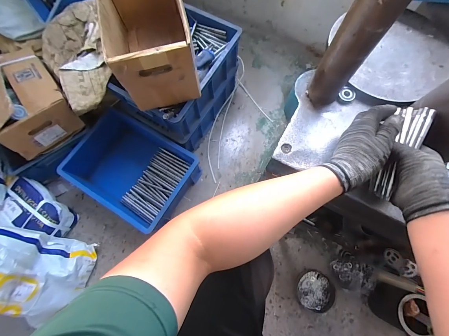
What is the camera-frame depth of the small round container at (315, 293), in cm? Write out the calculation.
Edge pixels: (315, 270), (315, 312)
Physical span across the line of sight ≈ 14.3 cm
Apparent span = 312 - 270 = 42 px
Focal length ≈ 230 px
Distance = focal length × physical span / apparent span = 230 × 14.3 / 42 = 78.3 cm
